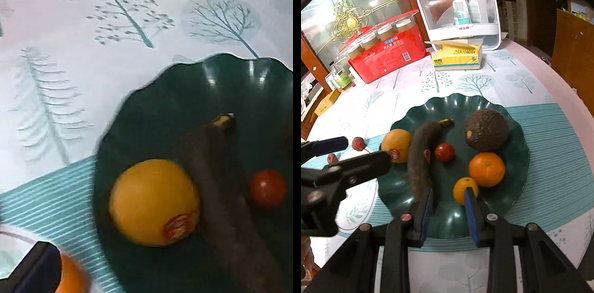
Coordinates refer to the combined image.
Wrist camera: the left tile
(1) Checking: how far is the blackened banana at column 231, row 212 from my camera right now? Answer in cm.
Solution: Approximately 19.6 cm
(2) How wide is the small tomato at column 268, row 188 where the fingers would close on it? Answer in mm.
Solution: Approximately 26 mm
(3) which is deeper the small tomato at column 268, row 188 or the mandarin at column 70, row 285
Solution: The small tomato
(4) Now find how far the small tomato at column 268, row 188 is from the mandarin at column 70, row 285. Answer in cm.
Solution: Approximately 14.1 cm
